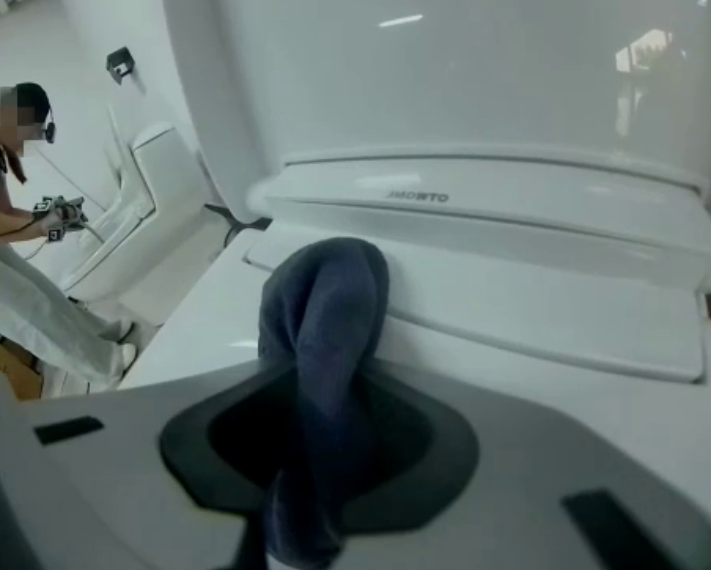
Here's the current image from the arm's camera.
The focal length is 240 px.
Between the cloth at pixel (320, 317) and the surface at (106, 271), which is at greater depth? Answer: surface at (106, 271)
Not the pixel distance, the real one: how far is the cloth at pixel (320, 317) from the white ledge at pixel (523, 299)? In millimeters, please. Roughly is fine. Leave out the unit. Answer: 99
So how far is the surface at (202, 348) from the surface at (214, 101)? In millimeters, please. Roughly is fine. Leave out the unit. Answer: 204
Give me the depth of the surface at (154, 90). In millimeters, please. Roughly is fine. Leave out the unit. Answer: 591
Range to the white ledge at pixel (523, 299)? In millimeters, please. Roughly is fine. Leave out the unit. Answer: 111
